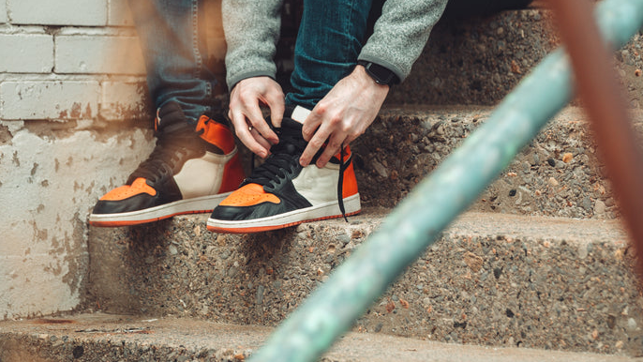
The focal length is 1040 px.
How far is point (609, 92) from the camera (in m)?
0.954
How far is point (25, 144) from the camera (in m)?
1.993
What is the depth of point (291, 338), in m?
1.079
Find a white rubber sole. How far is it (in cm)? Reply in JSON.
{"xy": [285, 218], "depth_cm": 175.8}
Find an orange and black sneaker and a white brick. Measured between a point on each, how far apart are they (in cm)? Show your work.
Orange and black sneaker: at (175, 173), depth: about 194.9 cm
White brick: at (2, 52), depth: about 197.7 cm
Offset across the image: about 40.7 cm
Depth offset = 197.7 - 194.9 = 2.8 cm
Straight-line distance = sqrt(offset across the image^2 + depth offset^2) = sqrt(40.7^2 + 2.8^2) = 40.8 cm
